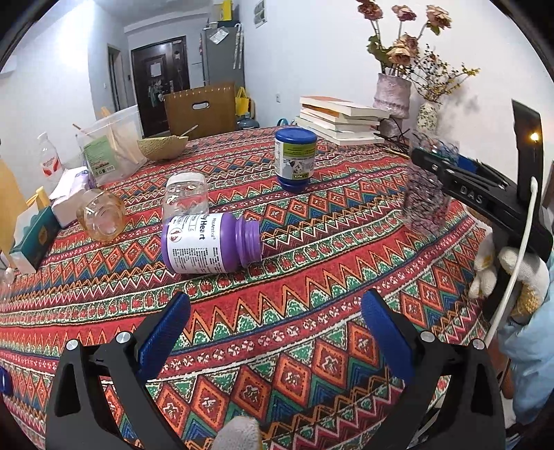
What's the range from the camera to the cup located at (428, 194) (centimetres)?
roughly 19.8cm
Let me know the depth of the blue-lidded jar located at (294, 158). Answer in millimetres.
roughly 289mm
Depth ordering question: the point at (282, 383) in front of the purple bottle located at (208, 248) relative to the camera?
yep
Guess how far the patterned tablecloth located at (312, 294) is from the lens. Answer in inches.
roughly 8.0in
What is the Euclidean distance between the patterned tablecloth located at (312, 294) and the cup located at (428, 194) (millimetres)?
roughly 176mm
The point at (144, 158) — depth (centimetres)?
roughly 48.1cm
